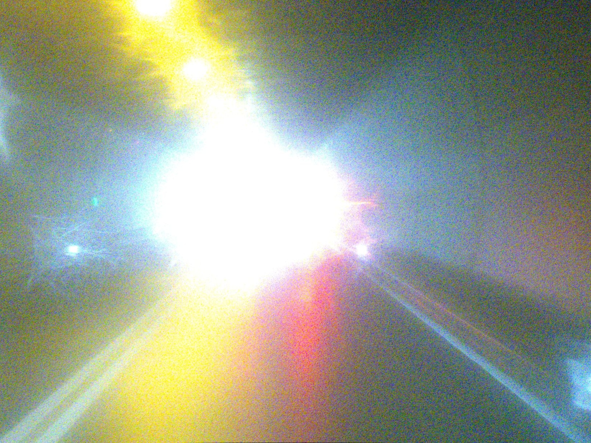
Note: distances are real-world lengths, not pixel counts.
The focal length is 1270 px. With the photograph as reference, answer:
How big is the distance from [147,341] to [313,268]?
13688 millimetres

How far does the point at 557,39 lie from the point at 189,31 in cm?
1225

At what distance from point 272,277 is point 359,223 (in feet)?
7.04

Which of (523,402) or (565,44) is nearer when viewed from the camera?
(523,402)

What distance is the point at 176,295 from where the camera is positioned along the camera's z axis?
1896cm

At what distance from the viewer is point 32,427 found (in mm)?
8320

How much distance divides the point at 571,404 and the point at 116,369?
406 centimetres

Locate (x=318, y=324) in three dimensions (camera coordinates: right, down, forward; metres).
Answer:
(0.48, 2.17, 26.83)

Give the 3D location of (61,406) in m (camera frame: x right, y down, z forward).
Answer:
(-1.68, 1.32, 9.06)

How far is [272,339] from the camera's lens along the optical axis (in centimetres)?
2657

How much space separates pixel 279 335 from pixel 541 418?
1774cm

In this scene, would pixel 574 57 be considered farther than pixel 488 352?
Yes

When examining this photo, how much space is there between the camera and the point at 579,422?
28.1 ft

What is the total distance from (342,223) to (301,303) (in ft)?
6.18

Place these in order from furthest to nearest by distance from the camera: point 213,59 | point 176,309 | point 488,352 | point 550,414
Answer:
point 213,59
point 176,309
point 488,352
point 550,414

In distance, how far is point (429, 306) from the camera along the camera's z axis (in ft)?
56.0

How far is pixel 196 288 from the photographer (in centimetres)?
2067

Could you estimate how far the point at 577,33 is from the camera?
1500cm

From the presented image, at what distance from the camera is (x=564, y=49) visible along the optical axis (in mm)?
15869

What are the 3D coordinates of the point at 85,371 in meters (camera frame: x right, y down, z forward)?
(-1.76, 1.25, 10.61)

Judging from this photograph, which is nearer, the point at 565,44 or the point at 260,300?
the point at 565,44

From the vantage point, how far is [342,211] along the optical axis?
26.7 meters

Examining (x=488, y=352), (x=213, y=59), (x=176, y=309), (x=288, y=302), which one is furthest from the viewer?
(x=213, y=59)
